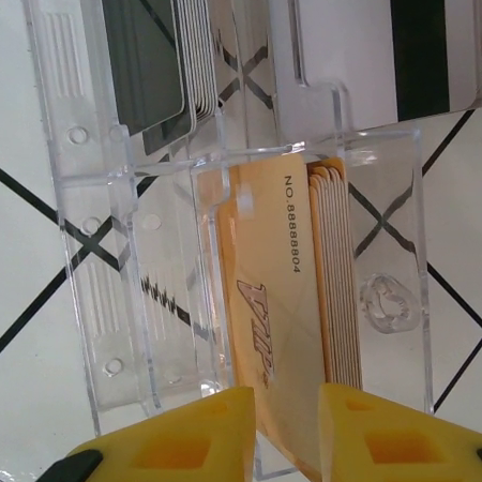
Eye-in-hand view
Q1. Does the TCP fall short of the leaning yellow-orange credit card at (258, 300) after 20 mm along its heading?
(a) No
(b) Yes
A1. (b) Yes

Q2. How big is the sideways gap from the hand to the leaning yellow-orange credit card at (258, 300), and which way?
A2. Left: 8 mm

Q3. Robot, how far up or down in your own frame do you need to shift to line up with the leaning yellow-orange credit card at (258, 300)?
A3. Up: 3 mm

